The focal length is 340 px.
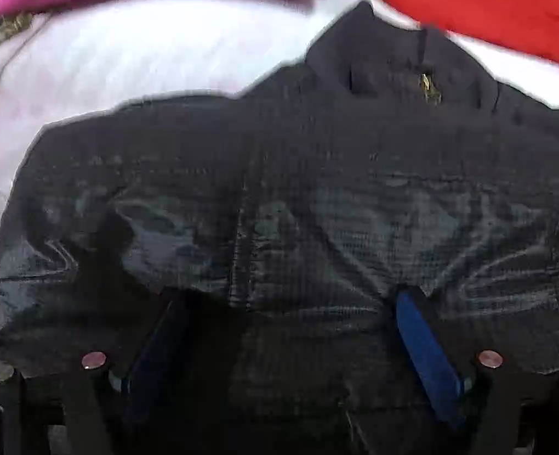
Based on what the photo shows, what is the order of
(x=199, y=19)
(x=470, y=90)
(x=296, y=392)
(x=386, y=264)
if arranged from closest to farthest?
(x=296, y=392) < (x=386, y=264) < (x=470, y=90) < (x=199, y=19)

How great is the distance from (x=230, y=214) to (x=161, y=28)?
240 millimetres

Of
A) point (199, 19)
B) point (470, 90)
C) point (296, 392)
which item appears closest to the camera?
point (296, 392)

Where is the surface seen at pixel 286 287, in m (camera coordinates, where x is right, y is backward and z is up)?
(0.002, -0.109, -0.020)

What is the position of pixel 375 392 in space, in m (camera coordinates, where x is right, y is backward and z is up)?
(0.027, -0.087, -0.048)

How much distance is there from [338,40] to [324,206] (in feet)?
0.588

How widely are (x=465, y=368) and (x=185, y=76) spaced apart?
28.7cm

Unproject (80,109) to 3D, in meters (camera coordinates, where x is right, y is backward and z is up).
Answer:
(-0.209, -0.290, 0.118)

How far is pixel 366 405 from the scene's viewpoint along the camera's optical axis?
8.4 cm

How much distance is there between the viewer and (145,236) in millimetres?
118

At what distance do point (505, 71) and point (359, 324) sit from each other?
33.9 cm

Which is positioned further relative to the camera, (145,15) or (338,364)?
(145,15)

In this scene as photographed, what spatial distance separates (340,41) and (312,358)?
227 millimetres

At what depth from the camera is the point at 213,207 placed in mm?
119

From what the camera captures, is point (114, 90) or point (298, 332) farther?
point (114, 90)

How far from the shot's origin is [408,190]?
11.5 cm

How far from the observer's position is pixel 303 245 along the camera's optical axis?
113mm

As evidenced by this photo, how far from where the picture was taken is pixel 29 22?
0.253 metres

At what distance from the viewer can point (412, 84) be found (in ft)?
0.691

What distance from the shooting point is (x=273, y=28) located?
246 millimetres

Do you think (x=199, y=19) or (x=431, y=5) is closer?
(x=199, y=19)

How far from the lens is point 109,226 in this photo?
0.120 m

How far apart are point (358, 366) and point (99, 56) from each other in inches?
13.33
